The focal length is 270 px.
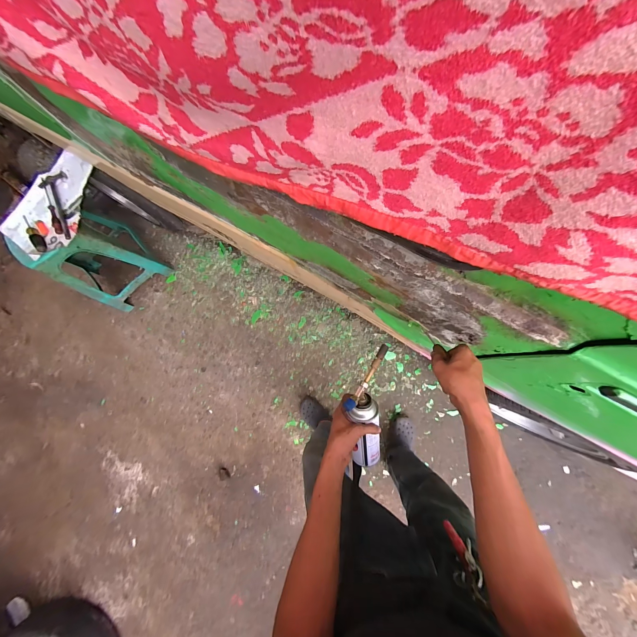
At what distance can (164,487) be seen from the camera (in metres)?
1.278

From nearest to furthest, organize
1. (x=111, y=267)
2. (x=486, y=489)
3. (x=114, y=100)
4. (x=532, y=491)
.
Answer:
(x=486, y=489) → (x=114, y=100) → (x=532, y=491) → (x=111, y=267)

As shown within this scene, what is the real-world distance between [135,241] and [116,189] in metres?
0.352

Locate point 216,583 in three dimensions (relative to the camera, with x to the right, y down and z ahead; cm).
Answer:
(-44.4, 115.1, 119.3)

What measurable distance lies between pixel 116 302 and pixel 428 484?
4.848ft

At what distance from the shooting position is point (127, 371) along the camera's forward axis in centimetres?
134.9

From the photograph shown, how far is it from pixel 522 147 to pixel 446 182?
0.195 ft

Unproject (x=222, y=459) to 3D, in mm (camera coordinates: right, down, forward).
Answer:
(-441, 646, 1259)

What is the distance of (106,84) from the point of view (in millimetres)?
380

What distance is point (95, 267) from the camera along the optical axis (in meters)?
1.381

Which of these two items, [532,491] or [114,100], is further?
[532,491]

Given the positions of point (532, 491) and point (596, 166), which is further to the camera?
point (532, 491)

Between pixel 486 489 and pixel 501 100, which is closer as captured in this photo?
pixel 501 100

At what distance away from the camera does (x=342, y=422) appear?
1.757 ft

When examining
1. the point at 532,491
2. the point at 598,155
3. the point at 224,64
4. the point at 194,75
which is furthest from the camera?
the point at 532,491

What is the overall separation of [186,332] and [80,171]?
2.396 feet

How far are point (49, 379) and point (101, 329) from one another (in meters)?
0.344

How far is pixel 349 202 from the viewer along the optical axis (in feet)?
1.084

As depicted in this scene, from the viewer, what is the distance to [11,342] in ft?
5.138

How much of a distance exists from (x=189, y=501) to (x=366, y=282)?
1.335 meters

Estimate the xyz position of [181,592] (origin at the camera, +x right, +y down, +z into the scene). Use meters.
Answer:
(-0.598, 1.199, 1.200)

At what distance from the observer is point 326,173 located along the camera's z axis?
1.027ft

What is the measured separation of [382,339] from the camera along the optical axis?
4.105 ft
